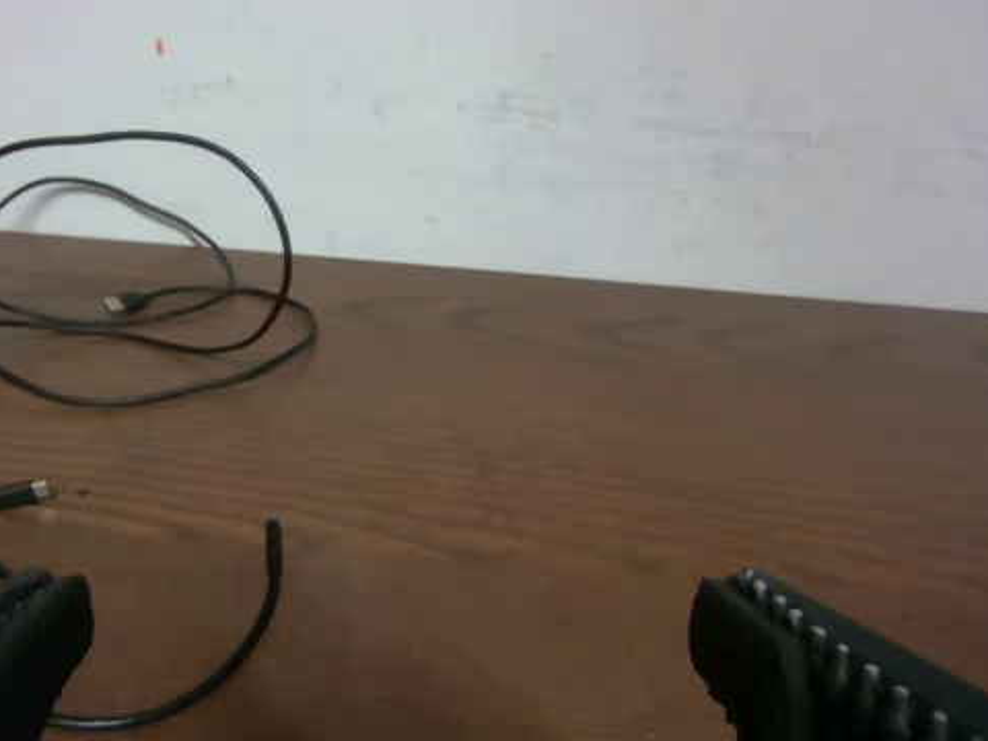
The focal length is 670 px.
is the small plug located at (27, 492) left of the jaws
Format: JSON

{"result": true}

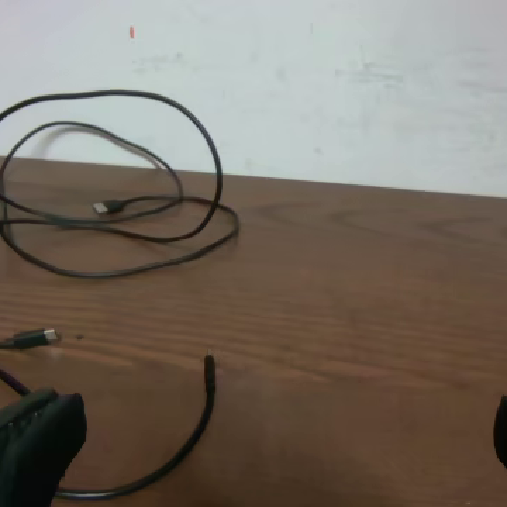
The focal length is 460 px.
is the small plug located at (31, 338) left of the jaws
Format: JSON

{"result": true}

